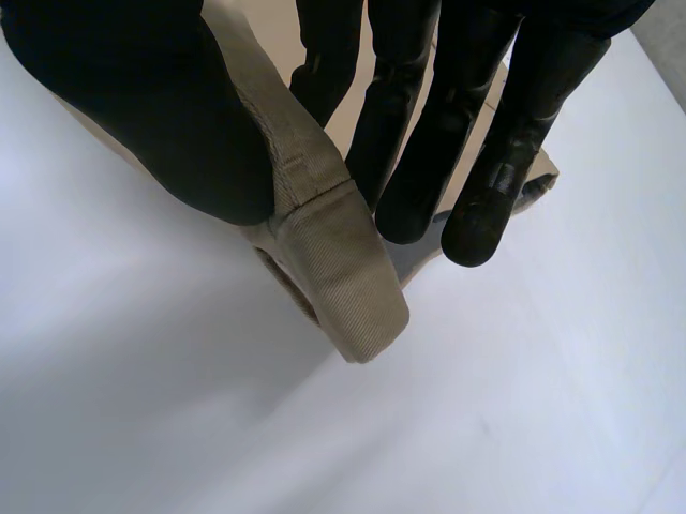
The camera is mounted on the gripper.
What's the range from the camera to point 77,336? ~19.8 centimetres
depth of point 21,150 ~21.7 centimetres
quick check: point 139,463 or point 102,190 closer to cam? point 139,463
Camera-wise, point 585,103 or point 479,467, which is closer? point 479,467
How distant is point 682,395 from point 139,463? ~44.5 centimetres
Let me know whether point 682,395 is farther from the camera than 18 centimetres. yes
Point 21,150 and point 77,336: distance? ~10.3 centimetres
